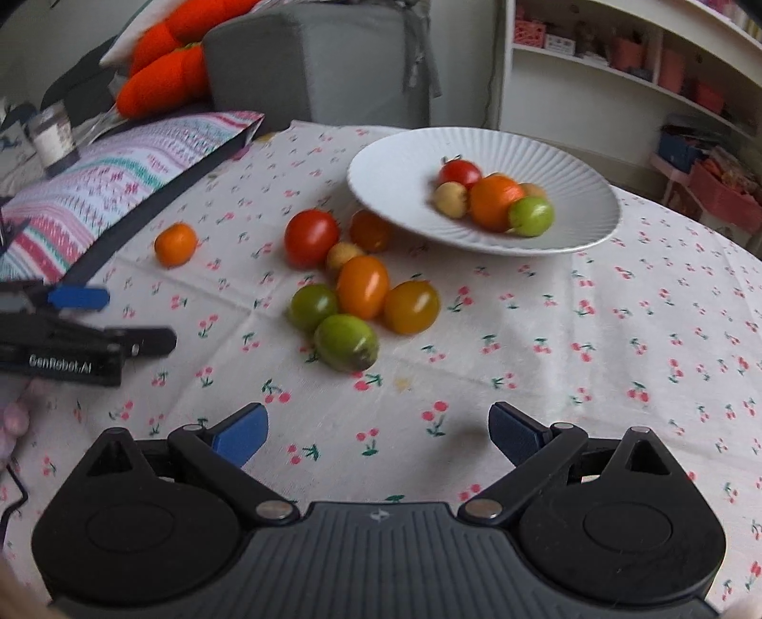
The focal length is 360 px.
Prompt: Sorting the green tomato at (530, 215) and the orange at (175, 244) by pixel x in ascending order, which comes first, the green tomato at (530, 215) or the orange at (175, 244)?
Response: The orange

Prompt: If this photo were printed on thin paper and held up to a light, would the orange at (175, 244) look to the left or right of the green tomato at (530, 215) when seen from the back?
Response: Right

